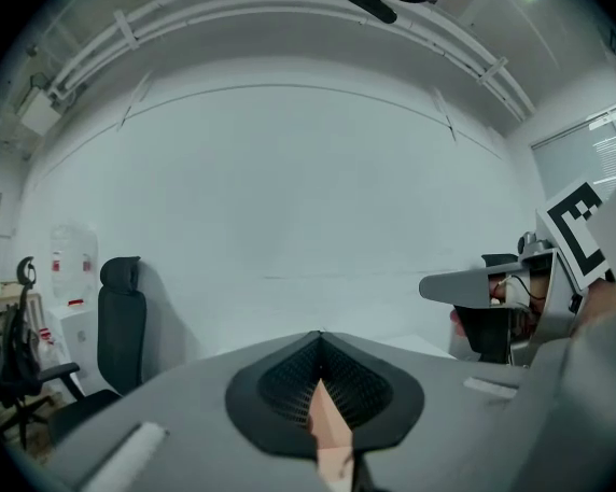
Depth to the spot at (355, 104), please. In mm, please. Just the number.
787
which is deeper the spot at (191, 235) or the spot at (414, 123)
spot at (414, 123)
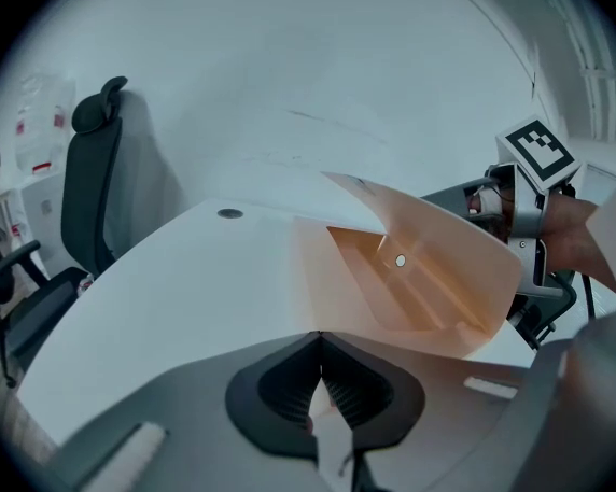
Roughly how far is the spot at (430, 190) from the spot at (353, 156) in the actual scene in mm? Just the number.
352
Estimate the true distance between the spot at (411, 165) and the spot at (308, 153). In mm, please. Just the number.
373
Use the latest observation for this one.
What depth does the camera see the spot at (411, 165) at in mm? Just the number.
492
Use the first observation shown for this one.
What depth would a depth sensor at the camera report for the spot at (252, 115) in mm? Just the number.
725
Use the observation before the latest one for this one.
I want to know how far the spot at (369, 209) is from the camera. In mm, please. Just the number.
713
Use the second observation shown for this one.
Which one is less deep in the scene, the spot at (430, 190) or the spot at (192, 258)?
spot at (192, 258)
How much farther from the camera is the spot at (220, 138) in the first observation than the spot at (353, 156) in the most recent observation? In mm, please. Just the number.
222
